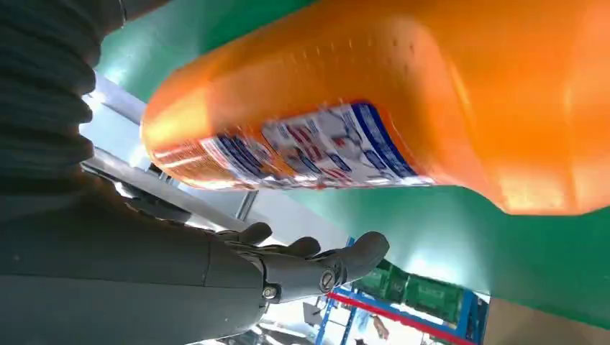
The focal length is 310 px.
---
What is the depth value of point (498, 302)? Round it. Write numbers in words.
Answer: fifty-three centimetres
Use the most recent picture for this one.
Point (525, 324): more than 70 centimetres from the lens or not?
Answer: no
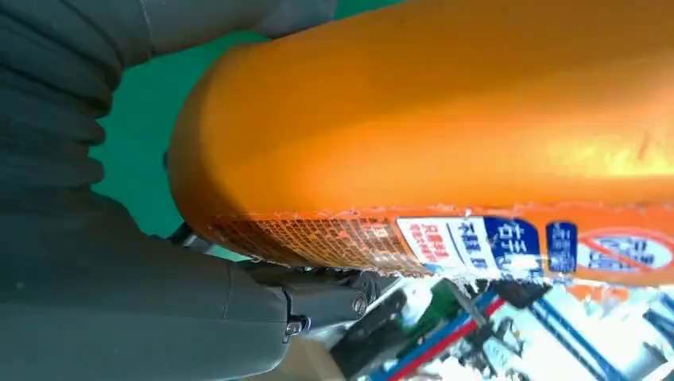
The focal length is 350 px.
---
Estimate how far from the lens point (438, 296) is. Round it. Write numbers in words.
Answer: two hundred thirty-five centimetres
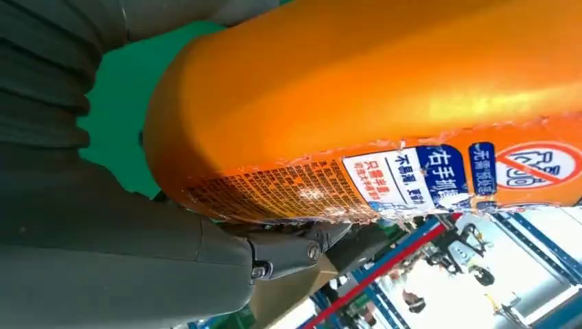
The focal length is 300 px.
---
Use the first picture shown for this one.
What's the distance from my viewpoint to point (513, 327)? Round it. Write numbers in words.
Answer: fifty centimetres
